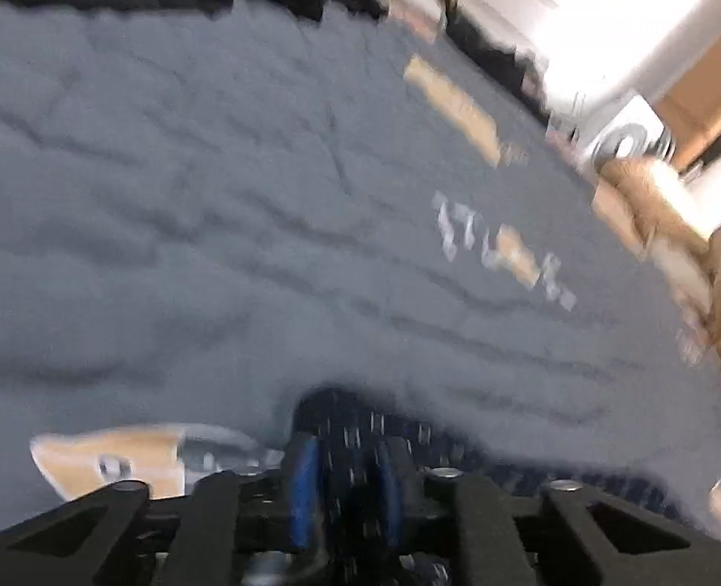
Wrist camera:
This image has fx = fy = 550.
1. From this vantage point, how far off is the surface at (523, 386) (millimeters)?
about 352 mm
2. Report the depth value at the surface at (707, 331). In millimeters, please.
about 1567 mm
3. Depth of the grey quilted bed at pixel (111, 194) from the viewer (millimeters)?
about 213 mm
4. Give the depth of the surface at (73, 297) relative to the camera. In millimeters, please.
about 170 mm
